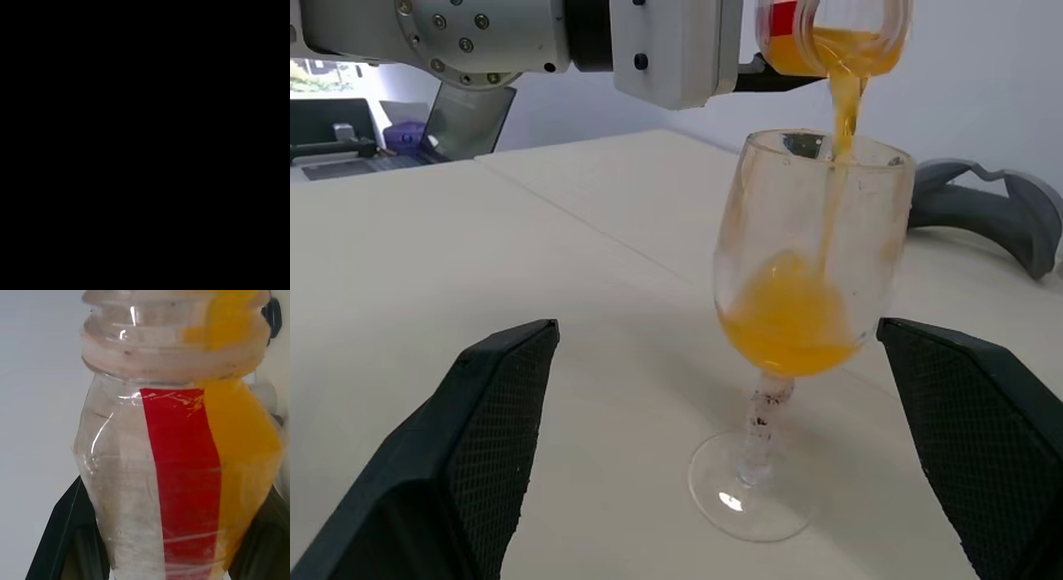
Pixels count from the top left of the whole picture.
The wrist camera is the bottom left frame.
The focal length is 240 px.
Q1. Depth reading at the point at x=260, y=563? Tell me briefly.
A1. Roughly 2.5 in.

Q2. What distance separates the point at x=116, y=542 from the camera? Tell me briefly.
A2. 2.6 in or so.

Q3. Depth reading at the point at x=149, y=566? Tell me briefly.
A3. 2.6 in or so.

